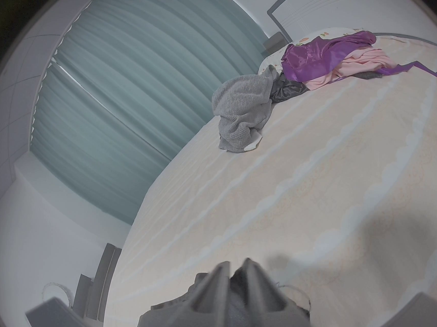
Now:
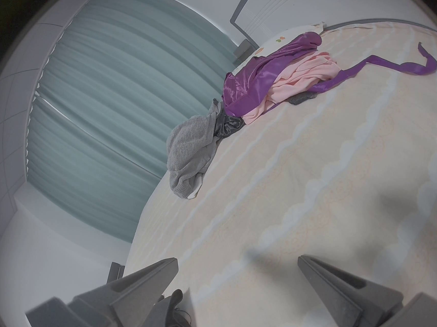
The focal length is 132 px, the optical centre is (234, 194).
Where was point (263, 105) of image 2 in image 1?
[330, 76]
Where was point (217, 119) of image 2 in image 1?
[274, 83]
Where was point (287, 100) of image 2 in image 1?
[355, 75]
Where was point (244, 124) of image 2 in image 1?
[307, 89]
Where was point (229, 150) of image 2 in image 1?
[297, 107]
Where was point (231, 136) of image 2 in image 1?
[291, 99]
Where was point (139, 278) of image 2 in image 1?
on the gripper
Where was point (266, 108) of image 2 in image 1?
[331, 79]
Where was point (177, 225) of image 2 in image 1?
[227, 180]
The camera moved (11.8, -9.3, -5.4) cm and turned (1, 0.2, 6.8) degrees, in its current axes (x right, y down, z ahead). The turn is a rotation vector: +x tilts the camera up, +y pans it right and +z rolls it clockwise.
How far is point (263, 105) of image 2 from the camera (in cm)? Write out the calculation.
Same point in image 1: (330, 76)
Lens distortion: too large to triangulate
Depth by eye ≈ 24.3 cm
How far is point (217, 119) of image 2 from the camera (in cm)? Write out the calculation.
Same point in image 1: (274, 83)
Lens distortion: too large to triangulate
Depth by eye ≈ 33.9 cm
